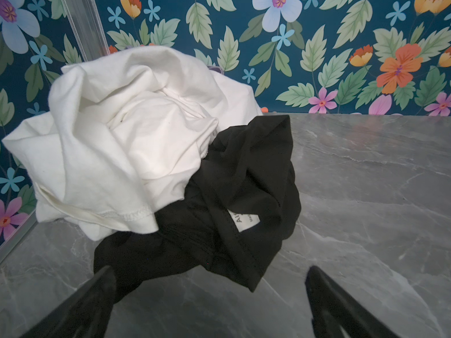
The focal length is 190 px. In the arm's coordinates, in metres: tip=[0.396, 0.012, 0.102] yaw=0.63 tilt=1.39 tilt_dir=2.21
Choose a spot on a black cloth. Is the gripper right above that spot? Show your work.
Black cloth: pixel (243, 180)
Going straight down, the gripper lands at: (213, 337)
Error right in the image: about 0.028 m
Error up in the image: about 0.080 m
Image right, in the arm's axes = (cos(yaw), sin(yaw)) = (cos(0.63), sin(0.63)) = (0.808, 0.589)
Image up, in the arm's axes = (-sin(yaw), cos(yaw)) = (-0.589, 0.808)
Move = error right * image right + error up * image up = 0.028 * (0.808, 0.589) + 0.080 * (-0.589, 0.808) = (-0.024, 0.081) m
New position = tip + move = (0.396, 0.012) + (-0.024, 0.081) = (0.372, 0.093) m
Distance to move = sqrt((-0.024)^2 + 0.081^2) = 0.084 m
Lined up (within 0.02 m)? 0.084 >= 0.02, so no
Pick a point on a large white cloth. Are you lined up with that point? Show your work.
Large white cloth: pixel (111, 153)
Going straight down, the gripper lands at: (213, 337)
Error right in the image: about -0.076 m
Error up in the image: about 0.081 m
Image right, in the arm's axes = (cos(yaw), sin(yaw)) = (cos(0.63), sin(0.63)) = (0.808, 0.589)
Image up, in the arm's axes = (-sin(yaw), cos(yaw)) = (-0.589, 0.808)
Move = error right * image right + error up * image up = -0.076 * (0.808, 0.589) + 0.081 * (-0.589, 0.808) = (-0.109, 0.021) m
New position = tip + move = (0.396, 0.012) + (-0.109, 0.021) = (0.287, 0.033) m
Distance to move = sqrt((-0.109)^2 + 0.021^2) = 0.111 m
Lined up (within 0.02 m)? 0.111 >= 0.02, so no
